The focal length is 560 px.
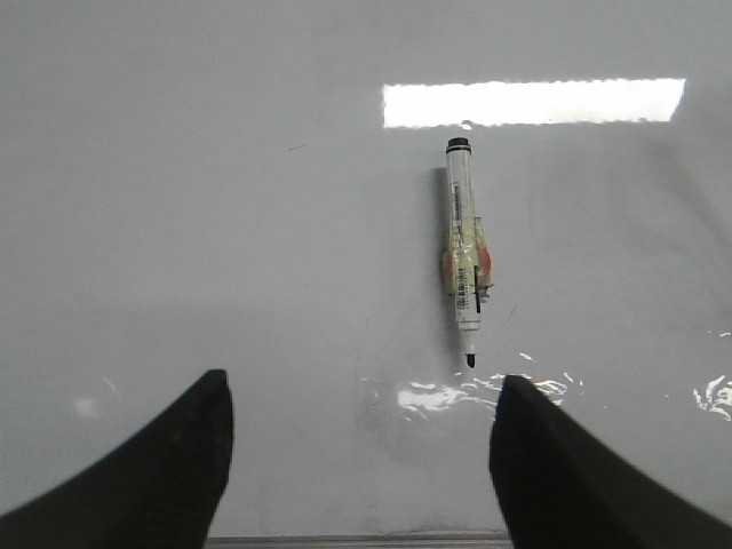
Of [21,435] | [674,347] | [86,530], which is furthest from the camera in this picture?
[674,347]

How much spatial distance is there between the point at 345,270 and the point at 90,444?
176 millimetres

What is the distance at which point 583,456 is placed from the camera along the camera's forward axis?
3.31 inches

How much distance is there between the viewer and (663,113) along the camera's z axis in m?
0.382

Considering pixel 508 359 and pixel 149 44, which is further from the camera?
pixel 149 44

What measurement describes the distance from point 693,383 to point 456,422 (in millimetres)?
148

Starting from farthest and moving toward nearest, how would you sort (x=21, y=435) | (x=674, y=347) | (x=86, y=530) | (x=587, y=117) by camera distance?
(x=587, y=117)
(x=674, y=347)
(x=21, y=435)
(x=86, y=530)

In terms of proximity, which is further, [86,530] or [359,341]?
[359,341]

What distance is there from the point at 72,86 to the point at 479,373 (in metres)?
0.314

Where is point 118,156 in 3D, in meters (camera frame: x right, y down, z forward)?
(-0.156, -0.060, 0.357)

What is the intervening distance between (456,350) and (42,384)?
0.243 metres

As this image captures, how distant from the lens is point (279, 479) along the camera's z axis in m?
0.325

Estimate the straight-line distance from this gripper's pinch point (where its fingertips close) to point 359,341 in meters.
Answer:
0.227

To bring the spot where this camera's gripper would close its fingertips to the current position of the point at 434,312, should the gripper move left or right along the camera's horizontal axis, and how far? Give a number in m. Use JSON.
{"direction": "right", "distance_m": 0.042}

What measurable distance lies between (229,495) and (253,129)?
0.727ft

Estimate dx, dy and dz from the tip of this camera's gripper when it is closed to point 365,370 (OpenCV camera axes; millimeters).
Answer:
(0, 38, 223)

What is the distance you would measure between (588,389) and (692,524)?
0.971 ft

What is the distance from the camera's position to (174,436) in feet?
0.278

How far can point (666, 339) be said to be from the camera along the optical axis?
0.352 metres

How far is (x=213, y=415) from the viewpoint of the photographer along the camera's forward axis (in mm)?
97

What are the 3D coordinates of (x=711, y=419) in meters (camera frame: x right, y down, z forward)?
(0.209, 0.101, 0.344)

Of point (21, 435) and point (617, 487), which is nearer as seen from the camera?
point (617, 487)

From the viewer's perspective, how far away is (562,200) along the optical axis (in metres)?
0.367

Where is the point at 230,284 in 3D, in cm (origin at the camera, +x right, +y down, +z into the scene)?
(-8.3, 2.0, 34.5)

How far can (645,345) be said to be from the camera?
0.351 metres

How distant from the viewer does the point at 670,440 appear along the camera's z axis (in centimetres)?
34.1

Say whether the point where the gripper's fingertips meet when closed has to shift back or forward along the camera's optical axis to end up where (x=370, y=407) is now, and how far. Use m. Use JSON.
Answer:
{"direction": "forward", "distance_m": 0.219}
